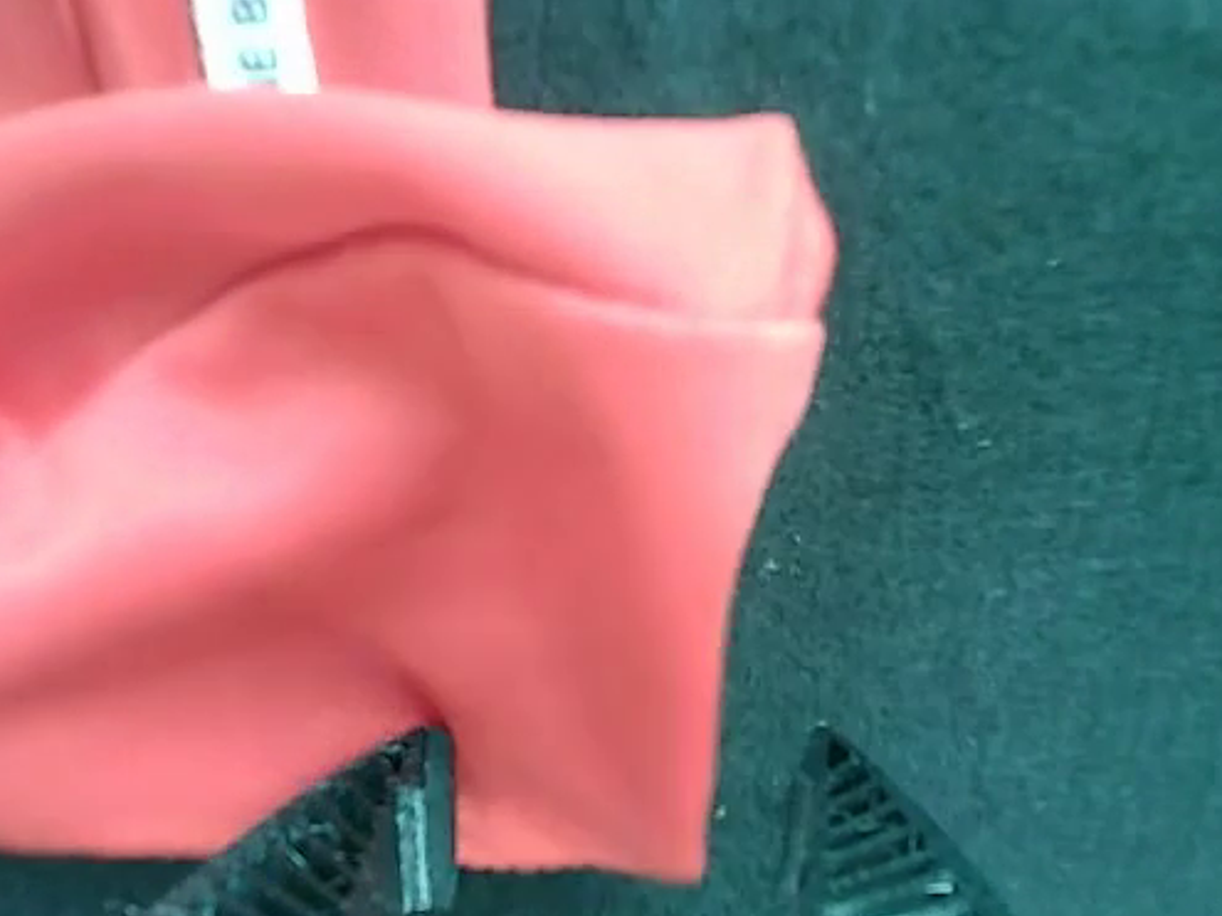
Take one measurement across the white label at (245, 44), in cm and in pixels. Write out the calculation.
True size ≈ 1.1 cm
Edges: (198, 44), (312, 44)
Size in the image = 312 - 198 = 114 px
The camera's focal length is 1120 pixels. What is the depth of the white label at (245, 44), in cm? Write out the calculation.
Depth = focal length × true size / size in the image = 1120 × 1.1 / 114 = 10.8 cm
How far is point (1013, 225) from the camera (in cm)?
12.7
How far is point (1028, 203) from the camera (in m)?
0.126
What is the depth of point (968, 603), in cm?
14.1
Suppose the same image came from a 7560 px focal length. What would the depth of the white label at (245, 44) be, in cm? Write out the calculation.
Depth = focal length × true size / size in the image = 7560 × 1.1 / 114 = 72.9 cm
